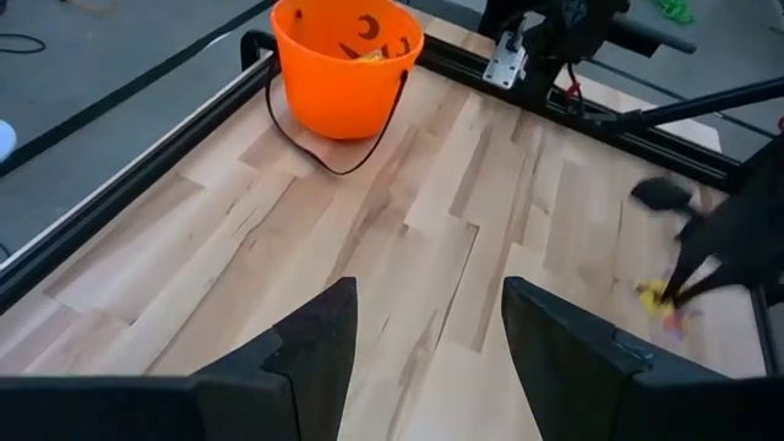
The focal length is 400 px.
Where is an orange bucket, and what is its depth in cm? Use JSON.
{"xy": [349, 74], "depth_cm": 43.5}
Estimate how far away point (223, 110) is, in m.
0.52
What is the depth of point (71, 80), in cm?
169.0
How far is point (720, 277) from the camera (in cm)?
35.2
